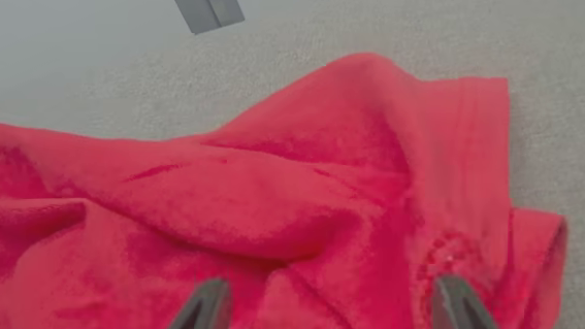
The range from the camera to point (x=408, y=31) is 11.0 inches.
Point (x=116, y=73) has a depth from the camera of 14.9 inches.
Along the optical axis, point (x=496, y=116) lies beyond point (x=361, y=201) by 1.3 inches.
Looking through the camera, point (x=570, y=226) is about 5.8 inches away.
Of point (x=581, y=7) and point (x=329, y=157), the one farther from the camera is point (x=581, y=7).
